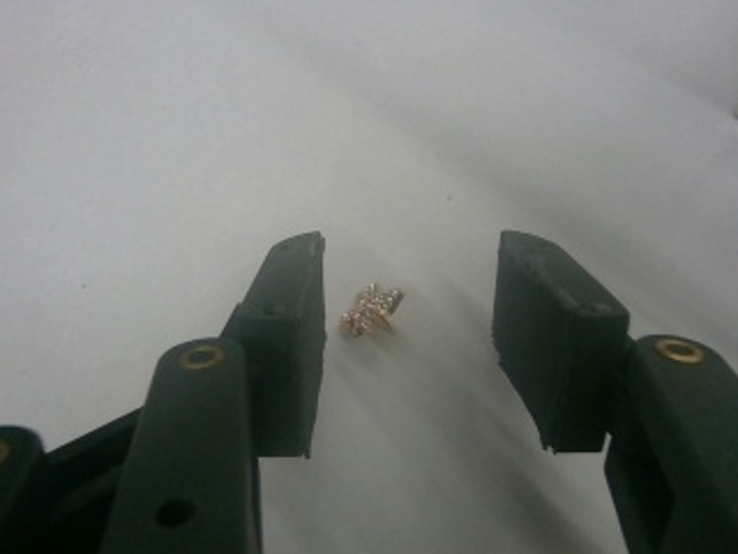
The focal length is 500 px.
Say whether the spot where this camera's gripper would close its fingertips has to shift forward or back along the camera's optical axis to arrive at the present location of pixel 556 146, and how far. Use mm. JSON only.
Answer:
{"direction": "forward", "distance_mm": 28}

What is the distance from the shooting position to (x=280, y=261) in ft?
0.29

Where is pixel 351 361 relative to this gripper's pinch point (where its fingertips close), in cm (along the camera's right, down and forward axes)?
(-1.4, 1.3, 0.2)

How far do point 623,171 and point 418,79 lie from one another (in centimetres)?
6.7

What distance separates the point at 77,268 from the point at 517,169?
0.395 ft

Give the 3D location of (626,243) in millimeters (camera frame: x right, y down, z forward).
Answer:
(64, -8, 124)

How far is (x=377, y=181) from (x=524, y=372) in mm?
72

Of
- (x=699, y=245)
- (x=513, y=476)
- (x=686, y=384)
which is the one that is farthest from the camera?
(x=699, y=245)

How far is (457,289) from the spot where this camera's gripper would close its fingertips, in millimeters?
15

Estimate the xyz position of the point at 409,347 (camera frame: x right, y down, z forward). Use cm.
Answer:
(0.9, 1.6, 11.5)

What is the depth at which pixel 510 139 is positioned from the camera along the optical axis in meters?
0.14

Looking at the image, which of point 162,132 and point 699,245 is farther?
point 162,132

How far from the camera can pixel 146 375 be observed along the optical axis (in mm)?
116

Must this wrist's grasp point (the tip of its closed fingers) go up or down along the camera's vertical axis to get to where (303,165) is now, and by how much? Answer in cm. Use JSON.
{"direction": "up", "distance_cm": 3.8}

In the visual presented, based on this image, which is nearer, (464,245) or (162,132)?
(464,245)

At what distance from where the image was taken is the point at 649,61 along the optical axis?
15.4cm

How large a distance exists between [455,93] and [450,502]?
0.11m

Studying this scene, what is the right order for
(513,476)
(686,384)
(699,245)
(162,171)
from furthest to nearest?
(162,171), (699,245), (513,476), (686,384)

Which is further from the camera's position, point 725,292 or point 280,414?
point 725,292

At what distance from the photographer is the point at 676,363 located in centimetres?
6.8

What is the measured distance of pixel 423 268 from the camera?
125 mm

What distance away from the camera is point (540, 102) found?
148 millimetres

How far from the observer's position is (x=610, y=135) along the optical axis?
141 mm

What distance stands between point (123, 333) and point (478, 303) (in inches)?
3.38

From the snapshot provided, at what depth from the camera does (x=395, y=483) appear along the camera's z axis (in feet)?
0.33

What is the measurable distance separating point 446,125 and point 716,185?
74 millimetres

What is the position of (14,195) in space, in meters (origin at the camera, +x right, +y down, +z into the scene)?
(-0.102, -0.024, 0.145)
